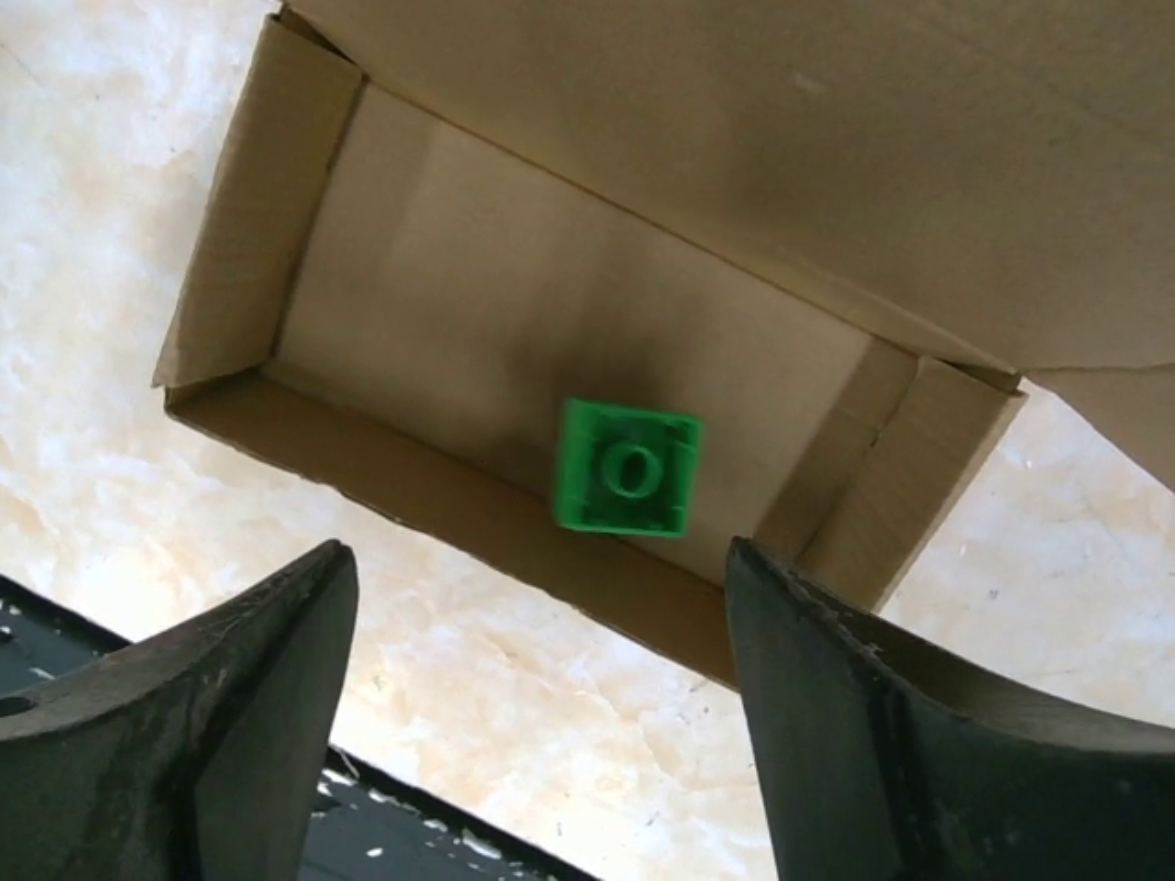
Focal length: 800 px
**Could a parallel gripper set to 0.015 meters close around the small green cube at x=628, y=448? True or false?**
False.

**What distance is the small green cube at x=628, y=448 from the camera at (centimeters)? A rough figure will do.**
20

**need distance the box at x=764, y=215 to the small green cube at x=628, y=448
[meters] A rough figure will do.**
0.07

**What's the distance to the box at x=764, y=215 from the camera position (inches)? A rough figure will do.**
6

